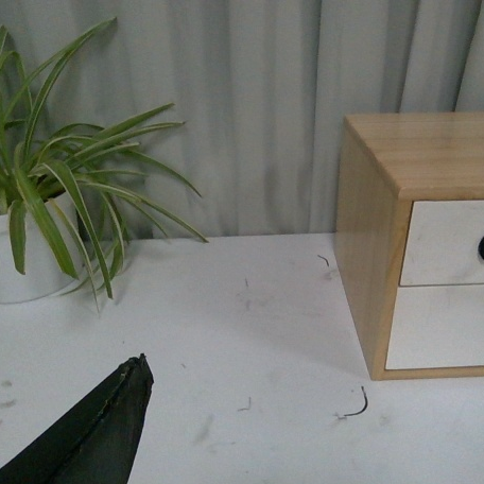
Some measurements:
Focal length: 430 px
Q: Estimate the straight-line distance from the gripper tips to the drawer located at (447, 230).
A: 0.269 m
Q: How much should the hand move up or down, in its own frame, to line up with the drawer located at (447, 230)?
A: 0.077 m down
